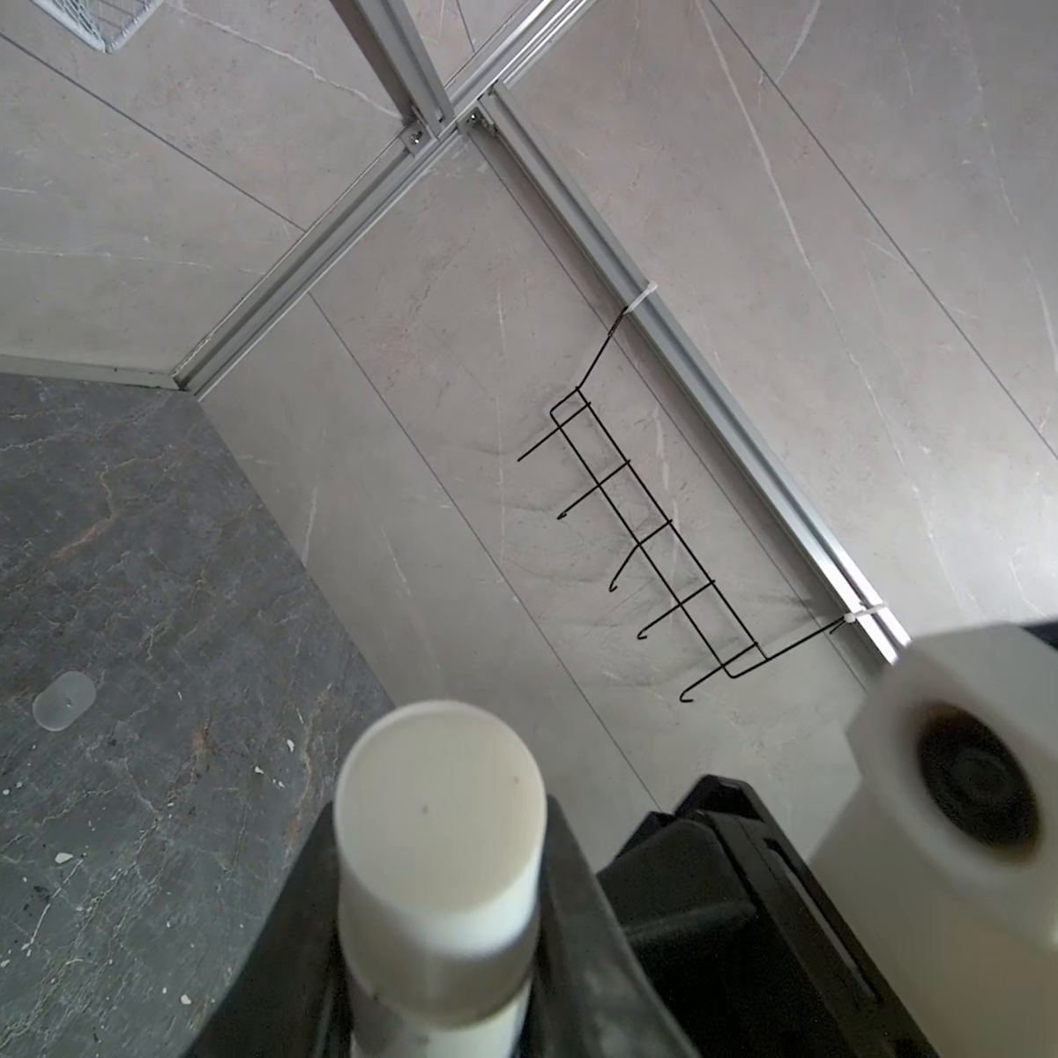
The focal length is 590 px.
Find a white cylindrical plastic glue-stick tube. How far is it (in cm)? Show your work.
Location: (440, 813)
Endpoints: (340, 879), (537, 879)
Size in pixels = 537 - 340 = 197 px
Actual size ≈ 2.0 cm
Distance = focal length × actual size / size in pixels = 590 × 2.0 / 197 = 6.0 cm
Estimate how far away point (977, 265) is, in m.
0.559
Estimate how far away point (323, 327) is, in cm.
73.4
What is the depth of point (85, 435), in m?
0.537
